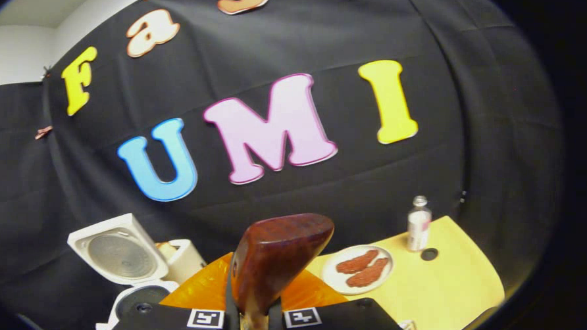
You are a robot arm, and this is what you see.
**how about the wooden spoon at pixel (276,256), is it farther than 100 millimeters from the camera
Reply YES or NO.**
NO

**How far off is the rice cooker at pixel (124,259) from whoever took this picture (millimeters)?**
356 millimeters

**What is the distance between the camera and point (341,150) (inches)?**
25.5 inches

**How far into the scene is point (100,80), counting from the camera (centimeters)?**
47.6 centimeters

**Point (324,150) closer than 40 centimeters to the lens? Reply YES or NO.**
NO

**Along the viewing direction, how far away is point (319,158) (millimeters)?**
651 millimeters

